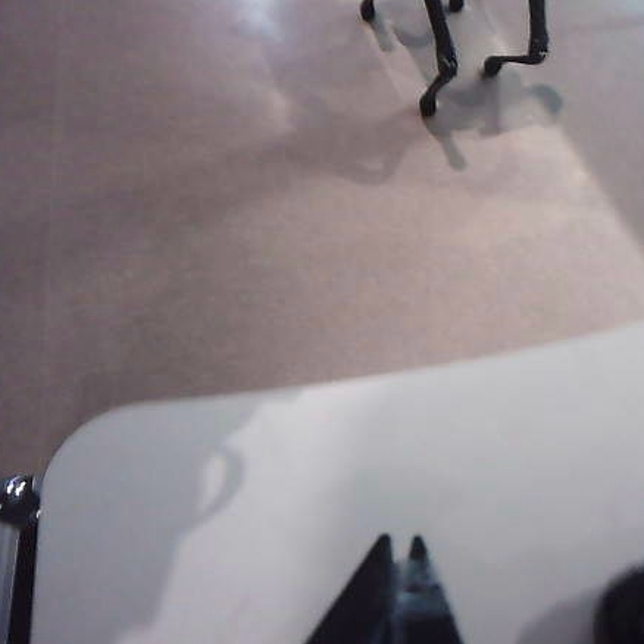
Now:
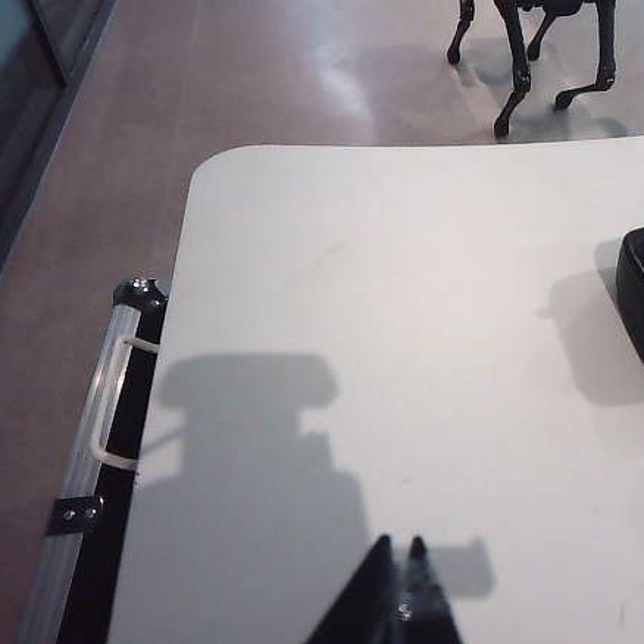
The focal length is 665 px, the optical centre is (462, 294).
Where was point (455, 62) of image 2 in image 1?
[369, 19]
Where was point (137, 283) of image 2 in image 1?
[10, 486]
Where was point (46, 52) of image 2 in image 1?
out of view
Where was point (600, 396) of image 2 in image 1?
out of view
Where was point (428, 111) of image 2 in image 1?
[345, 86]
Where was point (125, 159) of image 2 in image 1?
[0, 173]
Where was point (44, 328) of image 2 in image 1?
out of view
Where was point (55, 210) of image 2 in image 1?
out of view
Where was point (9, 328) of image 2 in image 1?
out of view
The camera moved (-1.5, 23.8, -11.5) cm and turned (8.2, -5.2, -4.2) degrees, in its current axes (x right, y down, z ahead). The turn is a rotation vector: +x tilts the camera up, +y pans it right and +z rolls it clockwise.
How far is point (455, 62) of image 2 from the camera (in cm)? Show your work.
In image 1: (369, 19)
Lens distortion: small
Without the rotation = (369, 19) rotated by (-8.2, 5.2, 4.2) degrees = (449, 123)
Disparity in y = 123 − 62 = 61 px
Pixels from centre = 123 − 294 = -171 px
Depth = (focal length × move down − pixels from centre × move ahead) / disparity = (665 × 23.8 − (-171) × (-11.5)) / 61 = (15827 − 1966.5) / 61 = 13860.5 / 61 = 227.2 cm
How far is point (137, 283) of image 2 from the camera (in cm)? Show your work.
In image 1: (10, 486)
Lens distortion: small
Without the rotation = (10, 486) rotated by (-8.2, 5.2, 4.2) degrees = (59, 548)
Disparity in y = 548 − 283 = 265 px
Pixels from centre = 548 − 294 = 254 px
Depth = (focal length × move down − pixels from centre × move ahead) / disparity = (665 × 23.8 − 254 × (-11.5)) / 265 = (15827 − (-2921)) / 265 = 18748 / 265 = 70.7 cm
